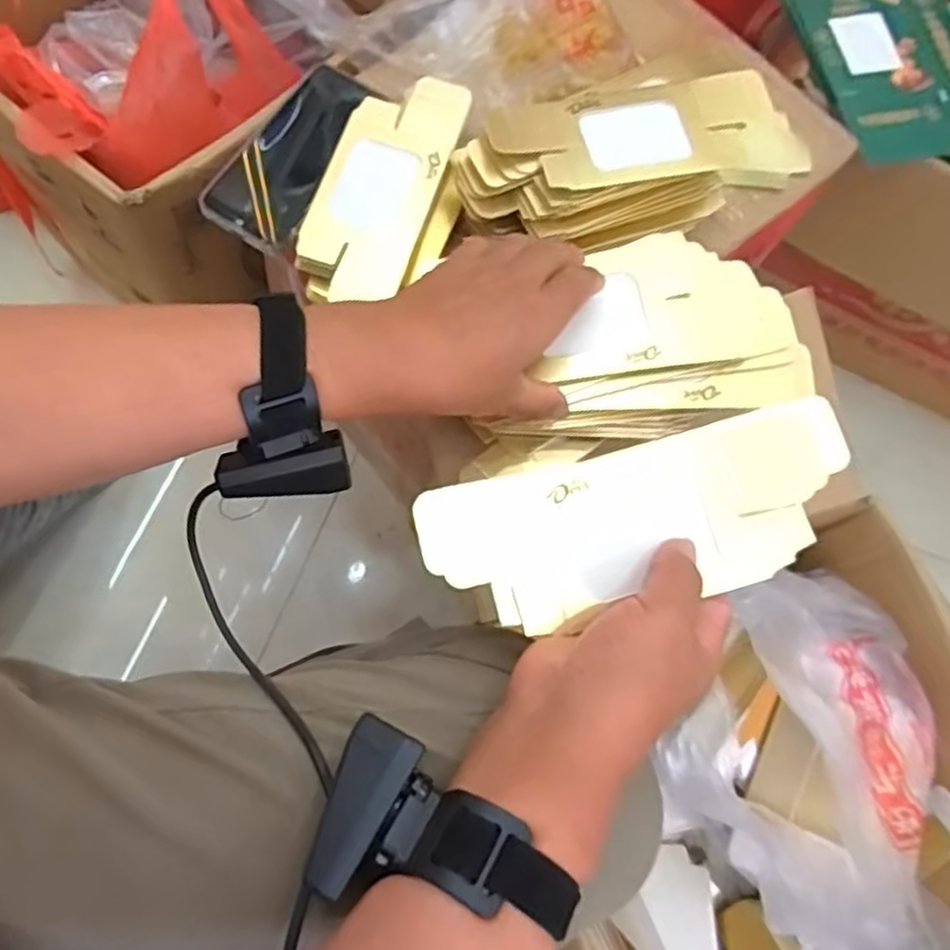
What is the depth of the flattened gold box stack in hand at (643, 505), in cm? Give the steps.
Edge pixels: (422, 563), (849, 458)
True size ≈ 22.4 cm
Size in the image = √((849 - 422)² + (563 - 458)²) = 440 px
Focal length ≈ 740 px
Distance from the camera = focal length × true size / size in the image = 740 × 22.4 / 440 = 37.7 cm
